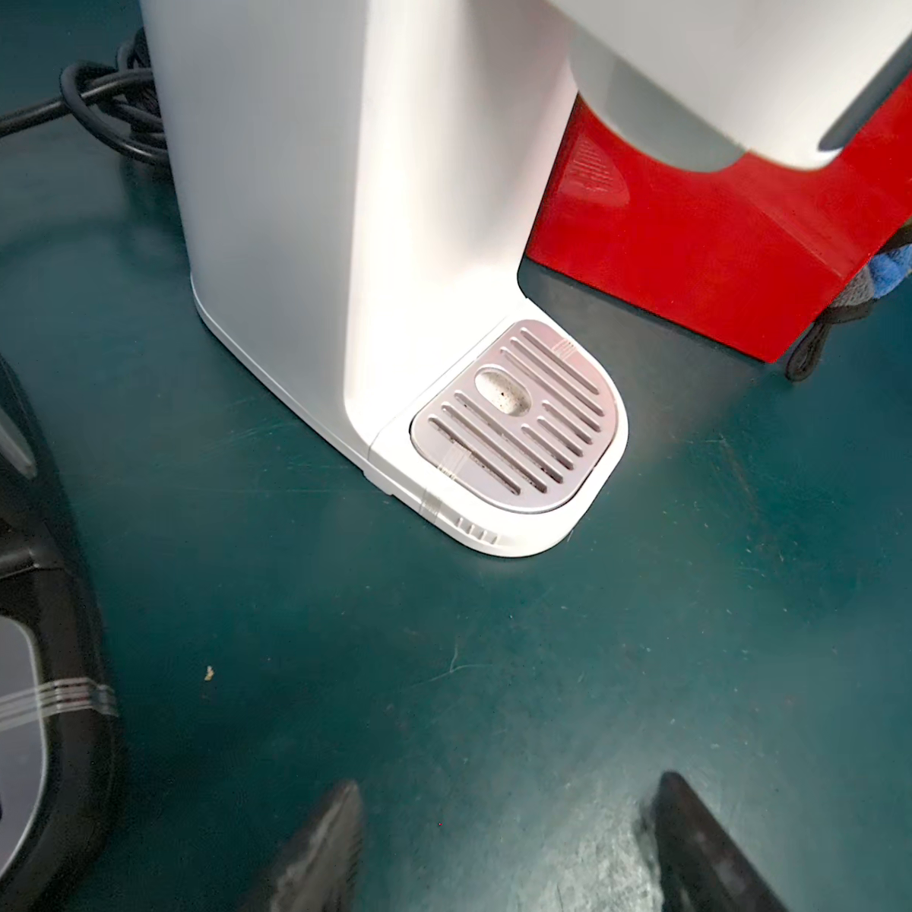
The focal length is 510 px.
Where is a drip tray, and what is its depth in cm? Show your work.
Pixel: (517, 429)
Edges: (468, 368), (581, 486)
Apparent span = √((581 − 468)² + (486 − 368)²) = 163 px
True span ≈ 6.7 cm
Depth = focal length × true span ÷ apparent span = 510 × 6.7 ÷ 163 = 21.0 cm
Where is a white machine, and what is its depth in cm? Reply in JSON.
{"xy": [365, 125], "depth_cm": 11.7}
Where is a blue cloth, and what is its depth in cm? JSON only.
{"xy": [882, 273], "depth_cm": 31.6}
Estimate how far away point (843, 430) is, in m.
0.311
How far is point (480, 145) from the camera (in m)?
0.151
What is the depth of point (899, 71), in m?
0.092
